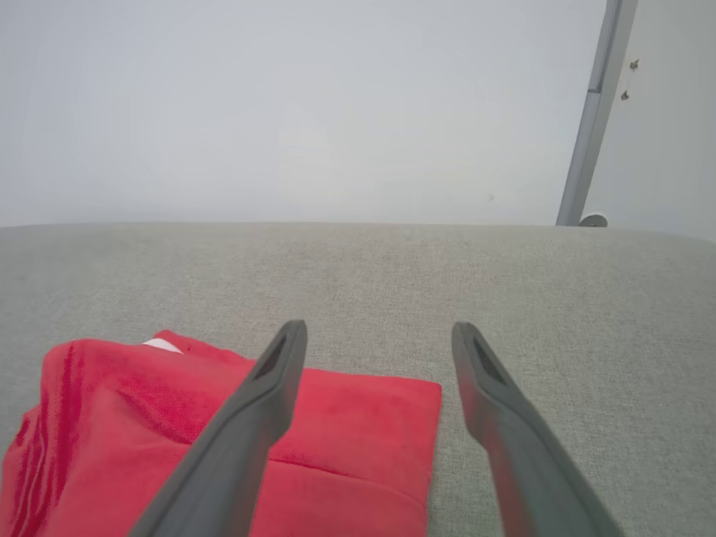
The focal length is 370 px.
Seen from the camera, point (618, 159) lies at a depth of 539 mm.
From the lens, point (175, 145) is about 609 mm away.
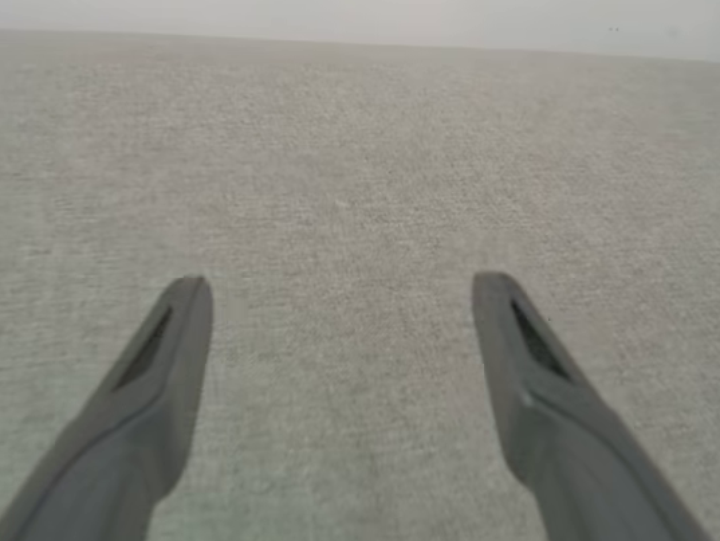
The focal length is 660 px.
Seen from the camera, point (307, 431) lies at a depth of 164 mm.
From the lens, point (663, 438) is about 178 mm away.
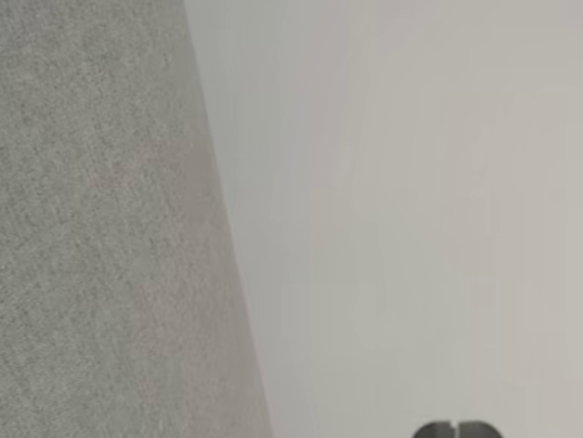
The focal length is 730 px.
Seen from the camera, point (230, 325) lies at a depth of 412 mm.
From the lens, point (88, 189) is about 280 mm away.
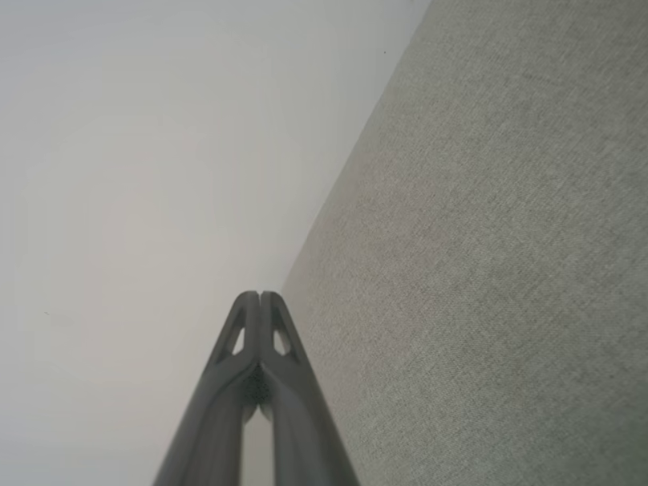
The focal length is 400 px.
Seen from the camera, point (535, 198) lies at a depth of 187 mm.
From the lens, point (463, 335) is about 205 mm away.
